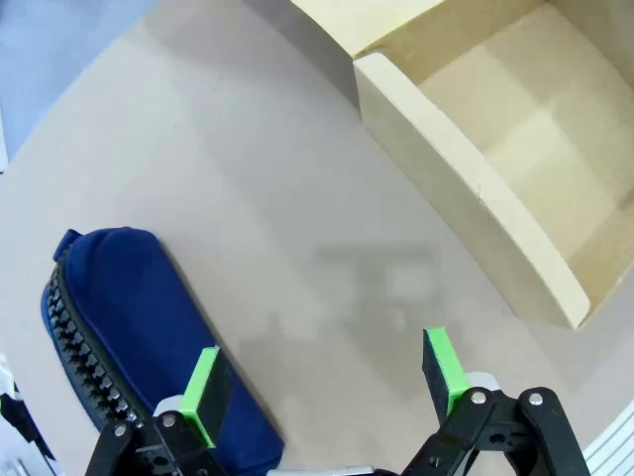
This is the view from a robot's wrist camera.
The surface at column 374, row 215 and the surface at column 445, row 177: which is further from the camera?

the surface at column 374, row 215

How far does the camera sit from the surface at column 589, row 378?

21.0 cm

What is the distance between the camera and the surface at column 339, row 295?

25.2 cm

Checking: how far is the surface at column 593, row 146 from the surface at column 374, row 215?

20.1 cm

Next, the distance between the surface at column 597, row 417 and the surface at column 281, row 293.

28.4 cm

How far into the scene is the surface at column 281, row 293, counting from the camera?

25.9 cm

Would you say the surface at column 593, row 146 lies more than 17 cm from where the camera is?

yes

